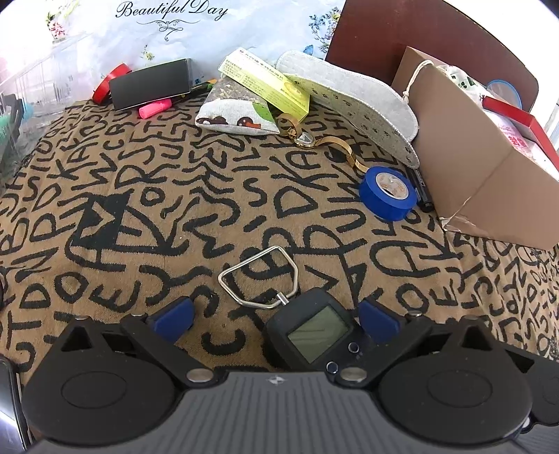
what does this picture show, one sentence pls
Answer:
A black two-fingered gripper is positioned around a small handheld device with a screen on a patterned cloth, with assorted household items behind it.
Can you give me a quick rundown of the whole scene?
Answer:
A black gripper is reaching in from the bottom edge over a surface covered in tan cloth with black squiggles, with a small black device with a grey screen and a wire loop between its fingers. Further back there's a roll of blue tape, a gold watch, a small snack-type bag, a yellow-green packet and a black box. A cardboard box of odds and ends sits on the right, and a clear plastic container is at the left edge.
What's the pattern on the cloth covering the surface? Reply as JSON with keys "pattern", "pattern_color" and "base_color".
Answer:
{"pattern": "squiggly lines", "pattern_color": "black", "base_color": "tan"}
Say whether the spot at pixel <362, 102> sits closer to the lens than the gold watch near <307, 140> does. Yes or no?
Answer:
Yes
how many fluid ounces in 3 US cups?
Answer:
3 US cups is 24 US fluid ounces.
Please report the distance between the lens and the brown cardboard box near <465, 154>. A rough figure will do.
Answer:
188 mm
